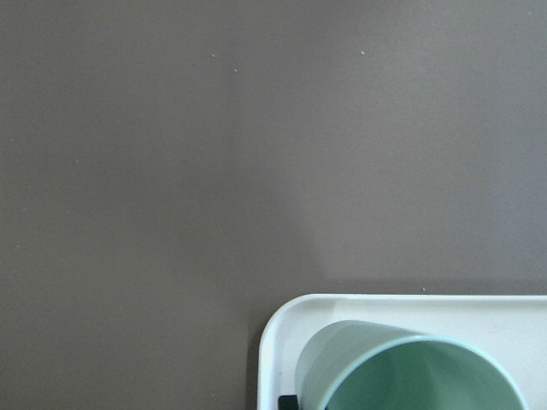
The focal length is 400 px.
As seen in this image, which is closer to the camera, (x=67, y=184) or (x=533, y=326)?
(x=67, y=184)

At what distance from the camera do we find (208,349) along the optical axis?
0.817 feet

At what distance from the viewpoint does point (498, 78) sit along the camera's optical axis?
0.280m

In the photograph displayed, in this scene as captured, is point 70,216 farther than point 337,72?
No

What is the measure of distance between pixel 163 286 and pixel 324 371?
11.4 cm

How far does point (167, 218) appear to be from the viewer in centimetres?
25.2

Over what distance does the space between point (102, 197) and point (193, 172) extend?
0.058 m

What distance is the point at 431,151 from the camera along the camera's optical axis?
271 mm

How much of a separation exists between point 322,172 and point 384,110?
61 mm

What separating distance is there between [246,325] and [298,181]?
0.324ft

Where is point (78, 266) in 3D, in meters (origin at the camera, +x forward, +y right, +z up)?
(0.245, -0.121, -0.036)

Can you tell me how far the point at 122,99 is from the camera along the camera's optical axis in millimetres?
254

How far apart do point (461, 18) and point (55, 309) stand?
1.091 feet

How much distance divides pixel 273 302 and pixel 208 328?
0.143 feet

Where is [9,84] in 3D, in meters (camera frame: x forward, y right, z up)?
(0.248, -0.166, 0.077)

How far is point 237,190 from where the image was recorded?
25.7 centimetres

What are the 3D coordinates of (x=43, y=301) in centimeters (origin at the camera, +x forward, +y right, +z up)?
(24.2, -14.1, -5.8)

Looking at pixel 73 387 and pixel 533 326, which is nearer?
pixel 73 387

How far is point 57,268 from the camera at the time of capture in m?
0.244

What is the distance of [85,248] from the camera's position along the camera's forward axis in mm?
246

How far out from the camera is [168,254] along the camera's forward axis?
250mm
